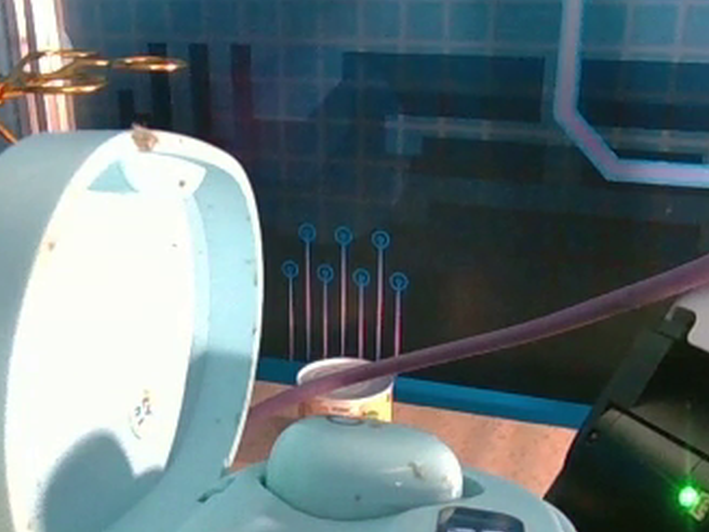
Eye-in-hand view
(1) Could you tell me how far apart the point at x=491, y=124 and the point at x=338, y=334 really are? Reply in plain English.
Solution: I get 0.252 meters.
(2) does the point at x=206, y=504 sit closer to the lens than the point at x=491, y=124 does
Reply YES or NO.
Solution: YES.
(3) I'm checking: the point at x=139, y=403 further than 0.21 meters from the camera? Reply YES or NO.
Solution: NO.
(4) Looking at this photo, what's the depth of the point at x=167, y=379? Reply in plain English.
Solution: Somewhere near 0.094 meters.
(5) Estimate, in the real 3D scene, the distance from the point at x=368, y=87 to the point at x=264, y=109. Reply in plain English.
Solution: ~0.103 meters
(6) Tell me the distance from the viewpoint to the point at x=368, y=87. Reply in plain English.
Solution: Around 0.745 meters.
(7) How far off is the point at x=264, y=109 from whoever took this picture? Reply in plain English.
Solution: It's about 0.784 meters away.
